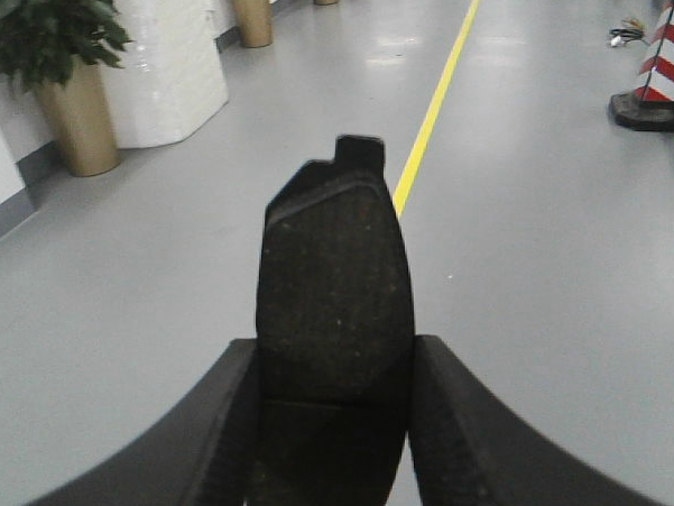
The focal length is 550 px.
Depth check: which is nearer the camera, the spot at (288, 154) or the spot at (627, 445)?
spot at (627, 445)
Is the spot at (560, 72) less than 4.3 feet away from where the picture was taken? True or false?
False
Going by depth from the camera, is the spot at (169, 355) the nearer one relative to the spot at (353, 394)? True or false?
False
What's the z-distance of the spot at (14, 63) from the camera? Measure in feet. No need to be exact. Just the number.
7
